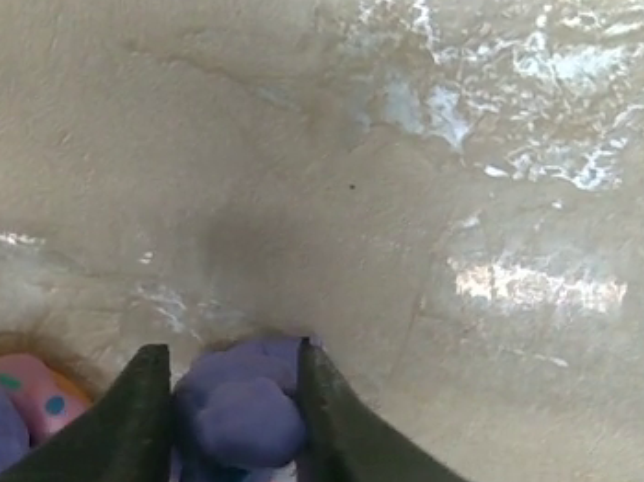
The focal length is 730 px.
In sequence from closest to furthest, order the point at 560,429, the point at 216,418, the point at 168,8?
the point at 216,418, the point at 168,8, the point at 560,429

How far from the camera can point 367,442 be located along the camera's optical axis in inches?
3.65

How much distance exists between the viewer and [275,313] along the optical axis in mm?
186

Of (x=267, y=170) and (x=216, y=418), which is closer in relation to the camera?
(x=216, y=418)

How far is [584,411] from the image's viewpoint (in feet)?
0.62

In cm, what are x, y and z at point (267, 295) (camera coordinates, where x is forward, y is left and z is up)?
(18.5, 1.4, -1.4)

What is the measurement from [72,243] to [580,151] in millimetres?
126

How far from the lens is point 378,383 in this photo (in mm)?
189

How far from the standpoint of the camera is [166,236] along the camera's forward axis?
0.599 ft

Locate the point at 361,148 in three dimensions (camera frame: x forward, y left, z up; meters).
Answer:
(0.174, -0.009, 0.022)

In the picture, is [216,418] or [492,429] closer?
[216,418]

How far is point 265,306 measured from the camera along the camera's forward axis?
18.6 cm

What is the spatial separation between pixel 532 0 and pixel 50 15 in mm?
111

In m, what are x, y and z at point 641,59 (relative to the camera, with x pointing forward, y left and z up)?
(0.166, -0.069, 0.039)

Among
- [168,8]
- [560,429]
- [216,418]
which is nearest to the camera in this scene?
[216,418]

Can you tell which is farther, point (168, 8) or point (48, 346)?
point (48, 346)

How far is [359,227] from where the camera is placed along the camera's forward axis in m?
0.18

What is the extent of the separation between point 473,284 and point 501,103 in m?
0.04

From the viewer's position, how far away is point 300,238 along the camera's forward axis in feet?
0.59

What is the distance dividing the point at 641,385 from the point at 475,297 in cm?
4.6

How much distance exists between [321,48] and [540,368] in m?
0.10

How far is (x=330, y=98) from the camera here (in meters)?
0.17
